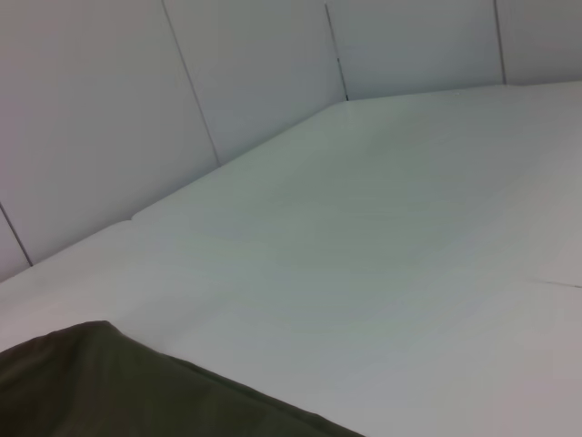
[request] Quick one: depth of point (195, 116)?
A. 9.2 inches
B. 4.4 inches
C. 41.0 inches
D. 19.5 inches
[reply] C
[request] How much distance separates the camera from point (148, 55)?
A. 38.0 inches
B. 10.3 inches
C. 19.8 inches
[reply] A
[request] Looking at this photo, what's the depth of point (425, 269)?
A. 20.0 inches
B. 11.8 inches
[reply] A
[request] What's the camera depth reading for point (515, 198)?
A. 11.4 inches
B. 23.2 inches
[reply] B
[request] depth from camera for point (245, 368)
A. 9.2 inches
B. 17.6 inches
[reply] B
